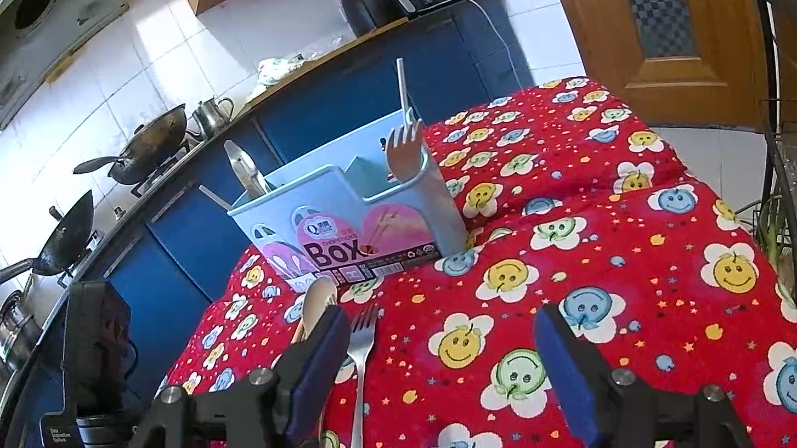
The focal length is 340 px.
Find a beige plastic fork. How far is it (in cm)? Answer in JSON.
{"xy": [406, 140], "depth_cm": 20.6}
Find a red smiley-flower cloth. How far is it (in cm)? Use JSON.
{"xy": [650, 269], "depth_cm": 16.1}
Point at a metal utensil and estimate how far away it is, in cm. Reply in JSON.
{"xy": [254, 182], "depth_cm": 30.3}
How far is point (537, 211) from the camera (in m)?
0.267
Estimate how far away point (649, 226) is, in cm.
18.4
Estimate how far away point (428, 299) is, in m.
0.225
